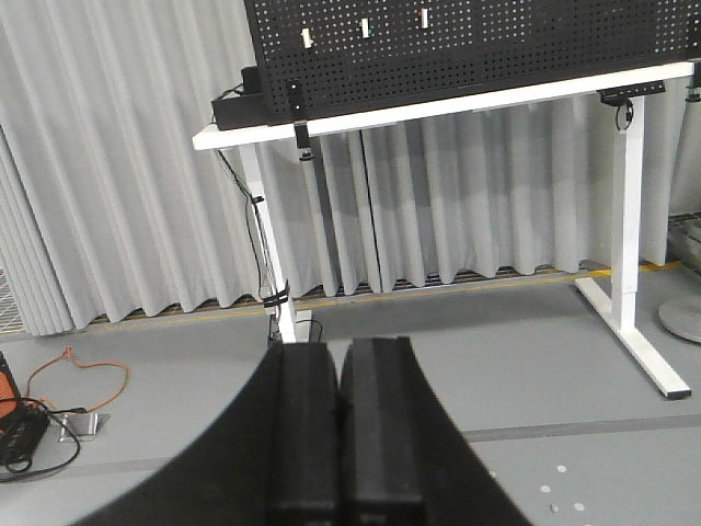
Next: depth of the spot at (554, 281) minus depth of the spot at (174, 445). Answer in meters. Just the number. 0.56
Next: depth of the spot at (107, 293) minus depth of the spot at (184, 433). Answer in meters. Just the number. 0.63
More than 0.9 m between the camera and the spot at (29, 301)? yep
